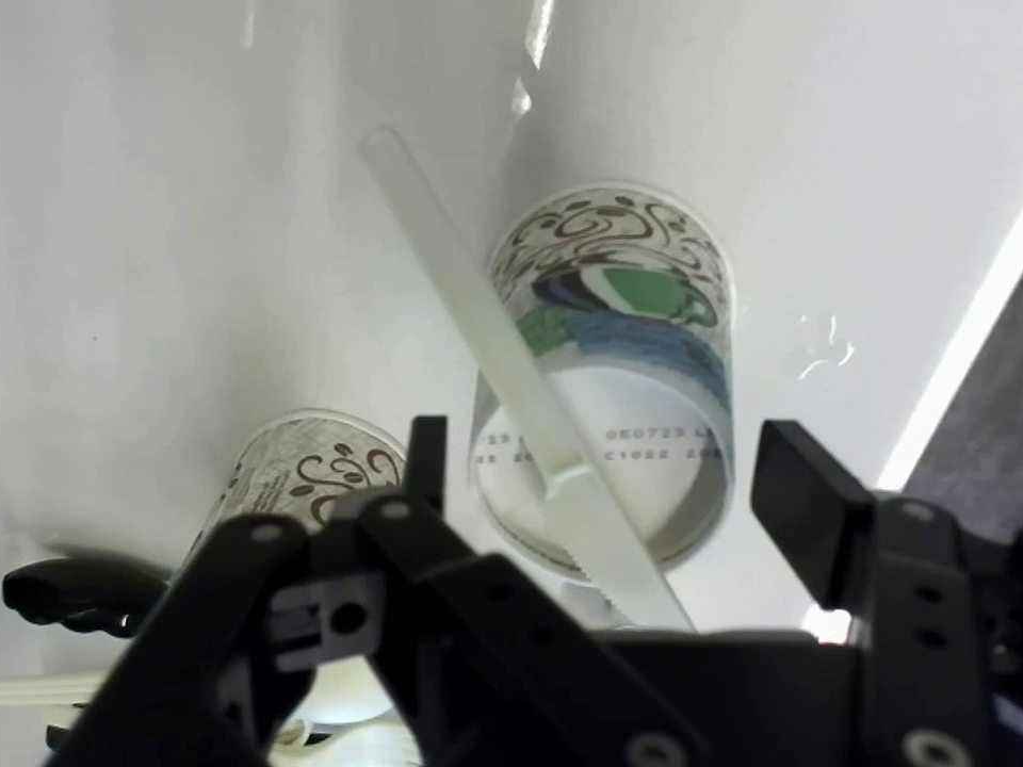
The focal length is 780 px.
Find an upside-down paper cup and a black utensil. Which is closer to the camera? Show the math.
Upside-down paper cup: at (650, 293), depth ≈ 19.6 cm
Black utensil: at (81, 594), depth ≈ 35.8 cm
Comparison: 19.6 < 35.8
Answer: upside-down paper cup
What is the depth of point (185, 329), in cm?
31.6
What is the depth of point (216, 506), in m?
0.300
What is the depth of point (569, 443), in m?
0.162
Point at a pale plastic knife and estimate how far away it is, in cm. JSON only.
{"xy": [506, 352], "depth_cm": 16.4}
